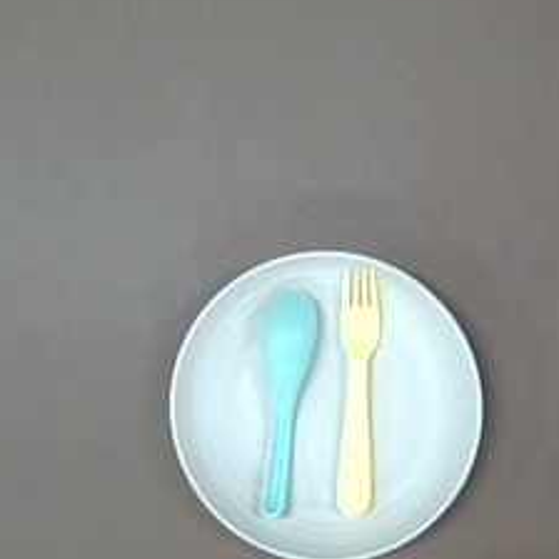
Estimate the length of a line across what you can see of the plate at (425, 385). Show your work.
Actual size: about 20.0 cm
Edges: (170, 408), (480, 408)
Apparent size = 480 - 170 = 310 px
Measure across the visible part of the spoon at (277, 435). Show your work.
Actual size: about 15.1 cm
Edges: (268, 517), (294, 287)
Apparent size = sqrt((294 - 268)^2 + (517 - 287)^2) = 231 px
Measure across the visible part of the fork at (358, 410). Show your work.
Actual size: about 15.9 cm
Edges: (357, 515), (361, 270)
Apparent size = sqrt((361 - 357)^2 + (515 - 270)^2) = 245 px
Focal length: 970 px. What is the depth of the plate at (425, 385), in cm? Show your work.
Distance = focal length * actual size / apparent size = 970 * 20.0 / 310 = 62.6 cm
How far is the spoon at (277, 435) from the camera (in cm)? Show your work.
Distance = focal length * actual size / apparent size = 970 * 15.1 / 231 = 63.4 cm
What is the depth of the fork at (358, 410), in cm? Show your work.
Distance = focal length * actual size / apparent size = 970 * 15.9 / 245 = 63.0 cm
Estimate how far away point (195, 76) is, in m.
0.620
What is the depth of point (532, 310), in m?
0.628
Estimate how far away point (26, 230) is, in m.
0.629
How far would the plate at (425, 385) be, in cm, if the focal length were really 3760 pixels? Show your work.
Distance = focal length * actual size / apparent size = 3760 * 20.0 / 310 = 242.6 cm
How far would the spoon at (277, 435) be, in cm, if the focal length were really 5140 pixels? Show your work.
Distance = focal length * actual size / apparent size = 5140 * 15.1 / 231 = 336.0 cm
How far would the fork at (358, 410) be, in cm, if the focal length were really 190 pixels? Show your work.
Distance = focal length * actual size / apparent size = 190 * 15.9 / 245 = 12.3 cm
